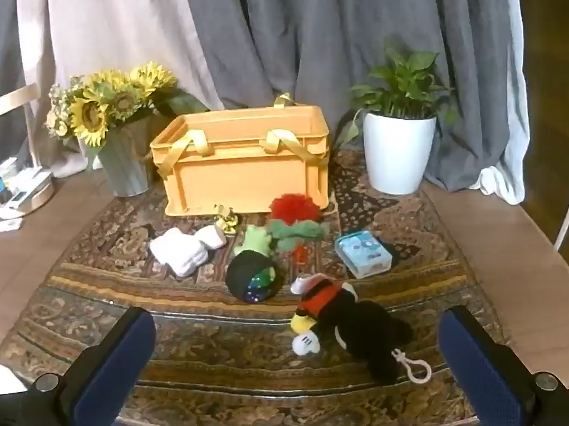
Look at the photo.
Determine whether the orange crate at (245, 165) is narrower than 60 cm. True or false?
True
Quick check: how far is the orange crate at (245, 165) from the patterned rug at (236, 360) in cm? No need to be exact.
~31 cm
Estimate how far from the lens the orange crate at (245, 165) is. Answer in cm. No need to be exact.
~55 cm
